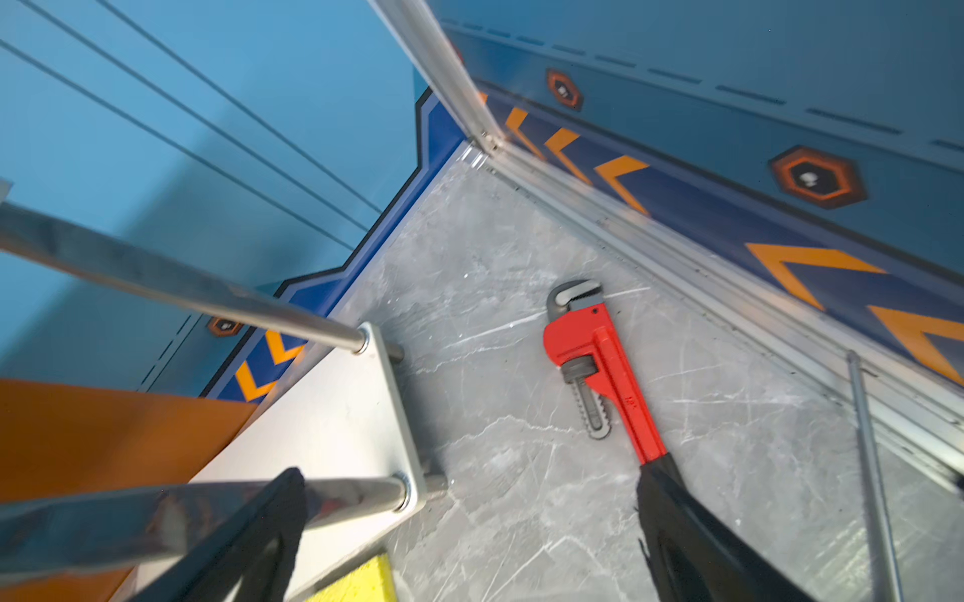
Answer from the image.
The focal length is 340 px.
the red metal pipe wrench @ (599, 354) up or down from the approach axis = Down.
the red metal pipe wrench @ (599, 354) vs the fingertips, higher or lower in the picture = Higher.
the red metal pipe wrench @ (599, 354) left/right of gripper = Right.
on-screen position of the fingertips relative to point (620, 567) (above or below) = Above.
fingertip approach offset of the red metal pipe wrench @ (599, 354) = 0.19 metres.
